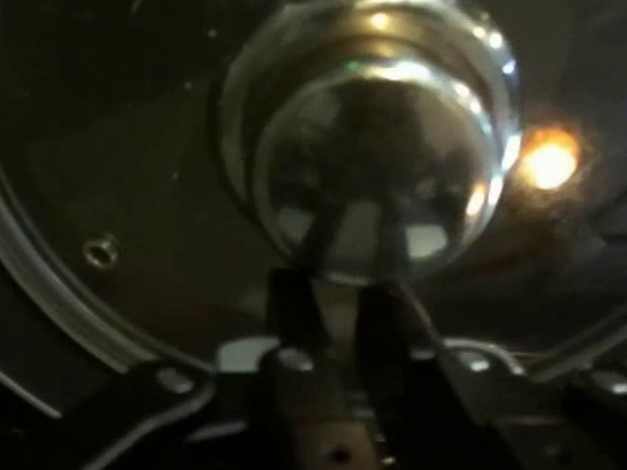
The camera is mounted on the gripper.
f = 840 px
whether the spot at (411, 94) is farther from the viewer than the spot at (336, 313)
nope
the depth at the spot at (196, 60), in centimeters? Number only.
17.7
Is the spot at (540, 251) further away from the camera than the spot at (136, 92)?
yep
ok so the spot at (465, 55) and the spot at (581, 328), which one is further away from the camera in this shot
spot at (581, 328)
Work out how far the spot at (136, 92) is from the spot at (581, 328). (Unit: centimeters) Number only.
12.4
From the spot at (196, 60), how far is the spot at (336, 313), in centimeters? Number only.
6.1
